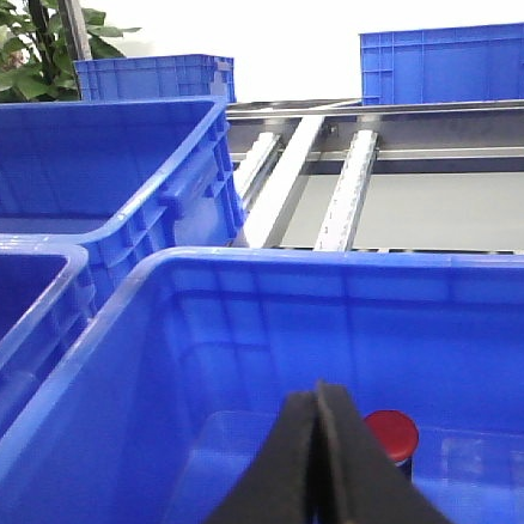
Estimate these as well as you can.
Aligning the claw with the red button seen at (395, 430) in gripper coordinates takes 5.3 cm to the right and 15.6 cm down.
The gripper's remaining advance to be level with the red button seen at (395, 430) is 22.1 cm.
